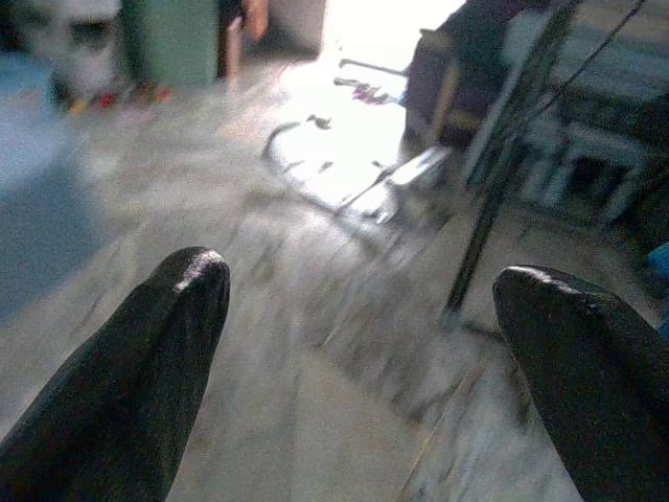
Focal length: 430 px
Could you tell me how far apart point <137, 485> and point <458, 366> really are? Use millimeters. 1061 mm
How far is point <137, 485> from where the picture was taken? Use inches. 2.4 in
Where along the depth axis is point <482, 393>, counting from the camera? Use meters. 0.993 m
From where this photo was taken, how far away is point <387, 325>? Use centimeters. 110.2 cm
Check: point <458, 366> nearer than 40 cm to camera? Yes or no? No
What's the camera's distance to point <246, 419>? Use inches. 33.4 in
